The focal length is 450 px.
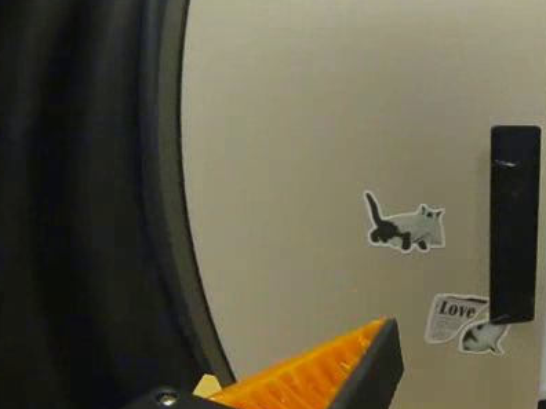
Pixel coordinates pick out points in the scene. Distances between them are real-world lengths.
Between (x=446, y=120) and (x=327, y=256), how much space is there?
125 millimetres

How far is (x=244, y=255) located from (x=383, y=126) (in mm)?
136

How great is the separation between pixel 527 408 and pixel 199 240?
295 millimetres

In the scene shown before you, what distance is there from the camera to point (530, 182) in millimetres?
206

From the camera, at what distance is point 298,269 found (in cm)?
29.6

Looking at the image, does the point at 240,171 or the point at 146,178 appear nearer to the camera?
the point at 240,171

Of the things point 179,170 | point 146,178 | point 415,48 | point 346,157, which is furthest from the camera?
point 146,178

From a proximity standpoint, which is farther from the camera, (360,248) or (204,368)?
(204,368)

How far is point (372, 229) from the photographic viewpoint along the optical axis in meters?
0.274

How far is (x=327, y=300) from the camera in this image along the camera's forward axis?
29.9cm

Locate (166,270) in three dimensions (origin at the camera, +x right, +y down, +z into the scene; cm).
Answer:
(-24.1, 15.7, 92.2)

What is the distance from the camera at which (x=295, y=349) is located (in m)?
0.321

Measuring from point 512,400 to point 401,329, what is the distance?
124mm

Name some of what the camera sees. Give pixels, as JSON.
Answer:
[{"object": "dark cloth booth wall", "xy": [31, 114]}]

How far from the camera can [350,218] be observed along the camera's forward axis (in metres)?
0.276

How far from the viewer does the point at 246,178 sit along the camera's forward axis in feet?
0.943

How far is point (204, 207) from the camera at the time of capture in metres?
0.301

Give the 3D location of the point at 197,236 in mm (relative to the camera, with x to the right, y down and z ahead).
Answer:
(-54, 25, 308)
